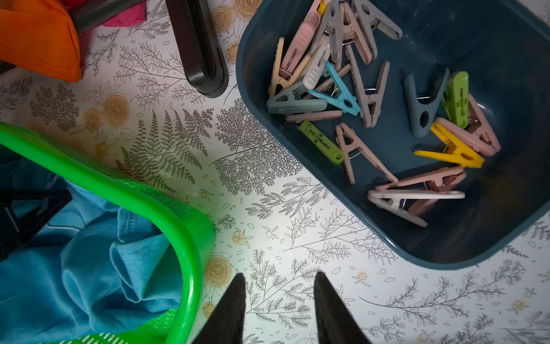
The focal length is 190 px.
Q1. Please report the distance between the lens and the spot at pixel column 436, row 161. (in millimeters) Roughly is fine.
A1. 194

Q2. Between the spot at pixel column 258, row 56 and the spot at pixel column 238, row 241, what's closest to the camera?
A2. spot at pixel column 258, row 56

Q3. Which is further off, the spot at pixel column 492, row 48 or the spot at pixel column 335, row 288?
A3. spot at pixel column 335, row 288

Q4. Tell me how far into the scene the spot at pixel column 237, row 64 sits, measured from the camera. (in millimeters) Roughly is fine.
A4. 158

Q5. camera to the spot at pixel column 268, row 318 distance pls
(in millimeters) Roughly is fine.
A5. 244

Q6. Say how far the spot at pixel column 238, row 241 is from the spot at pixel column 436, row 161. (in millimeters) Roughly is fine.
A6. 233

